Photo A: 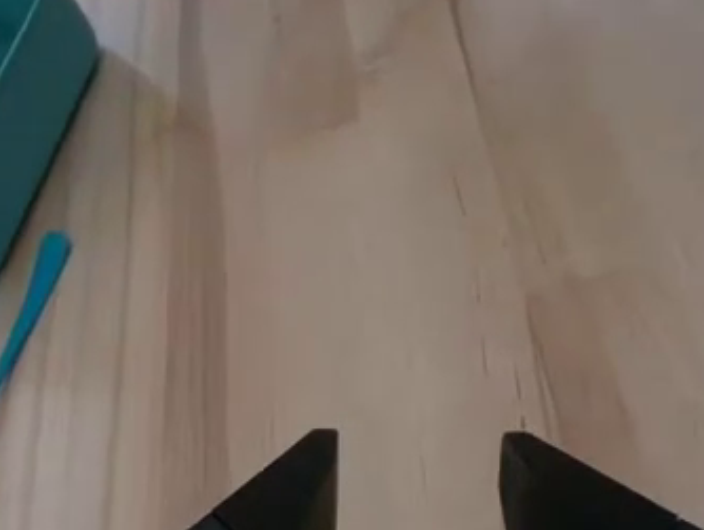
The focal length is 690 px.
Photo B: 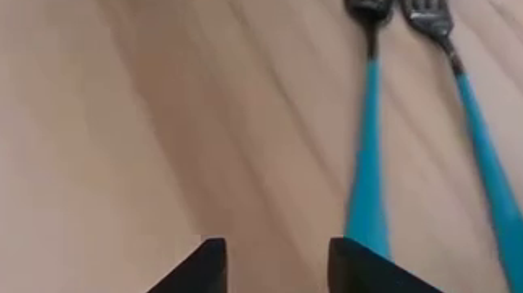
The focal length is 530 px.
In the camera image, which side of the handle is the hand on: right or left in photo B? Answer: left
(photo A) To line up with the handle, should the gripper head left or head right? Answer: left
